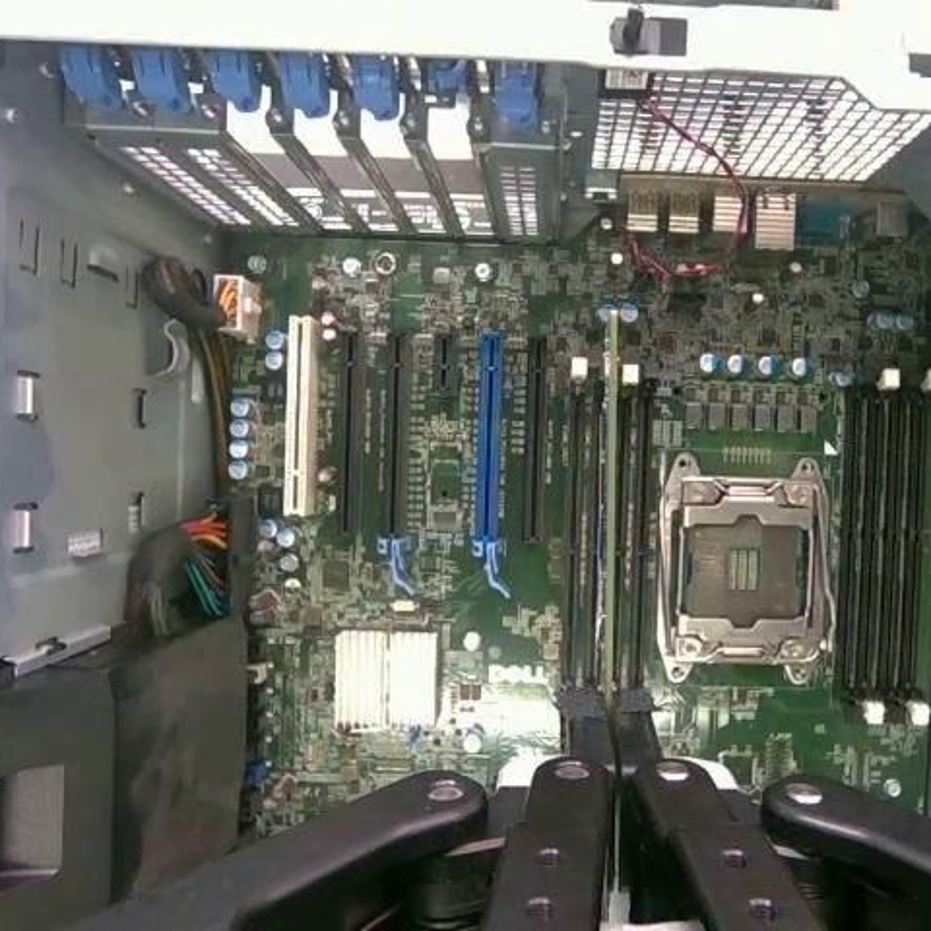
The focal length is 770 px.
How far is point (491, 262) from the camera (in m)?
0.345
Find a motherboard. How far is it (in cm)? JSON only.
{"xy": [540, 470], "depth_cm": 34.6}
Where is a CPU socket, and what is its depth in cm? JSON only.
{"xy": [741, 542], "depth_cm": 34.8}
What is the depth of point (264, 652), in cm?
34.4
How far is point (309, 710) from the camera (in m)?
0.346
